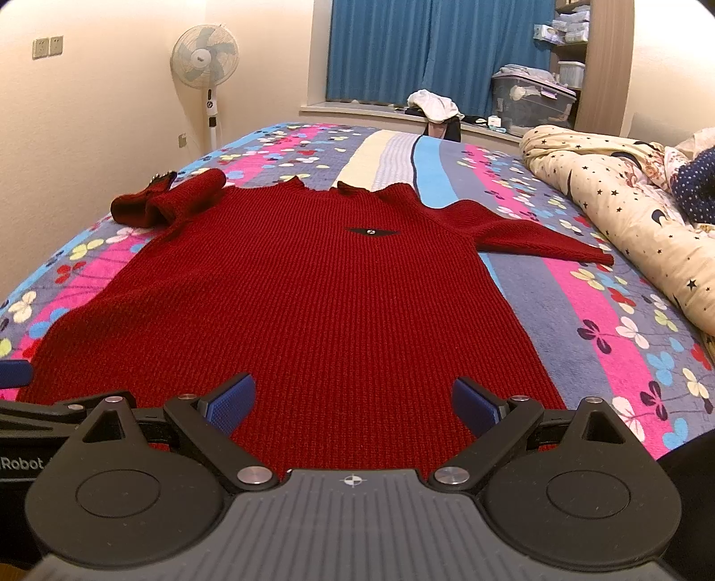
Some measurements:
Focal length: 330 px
Comparing pixel (203, 198) and pixel (248, 22), the smaller distance from the camera belongs to pixel (203, 198).
The nearer to the camera, of pixel (108, 425) and pixel (587, 202), is pixel (108, 425).
Comparing pixel (157, 315) and pixel (291, 128), the smaller distance from the camera belongs to pixel (157, 315).
The z-distance from the camera to pixel (594, 410) is 7.2 centimetres.
The distance from pixel (594, 410) to pixel (587, 202) is 104.4 centimetres.
The segment joining pixel (248, 22) and pixel (157, 315) has a length of 228.4 centimetres.
